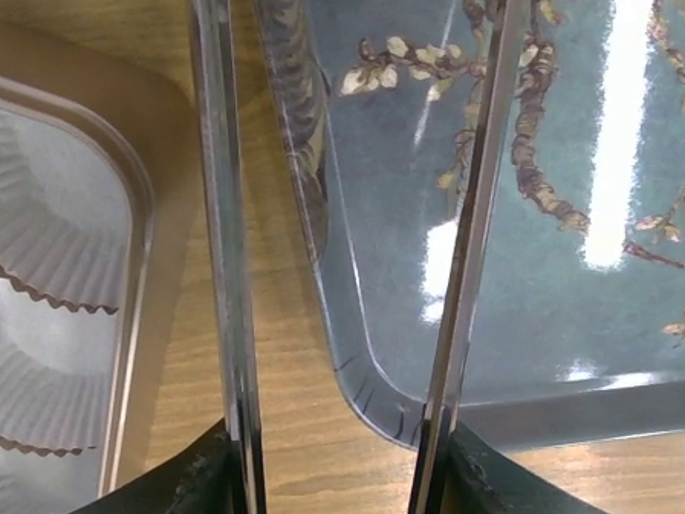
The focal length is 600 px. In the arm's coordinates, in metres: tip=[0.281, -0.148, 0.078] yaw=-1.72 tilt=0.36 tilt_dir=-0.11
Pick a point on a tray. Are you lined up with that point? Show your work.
Tray: pixel (662, 216)
Going straight down, the gripper lands at: (342, 318)
Gap right in the picture ≈ 0.101 m
Gap up in the picture ≈ 0.032 m
Picture right, in the arm's axes = (cos(yaw), sin(yaw)) = (cos(-1.72), sin(-1.72)) = (-0.149, -0.989)
Picture up, in the arm's axes = (-sin(yaw), cos(yaw)) = (0.989, -0.149)
Move = gap right × picture right + gap up × picture up = 0.101 × (-0.149, -0.989) + 0.032 × (0.989, -0.149) = (0.017, -0.105) m
Target = tip + move = (0.281, -0.148) + (0.017, -0.105) = (0.298, -0.253) m
Length of the move = √(0.017² + (-0.105)²) = 0.106 m
Lined up (within 0.02 m)? 0.106 ≥ 0.02, so no
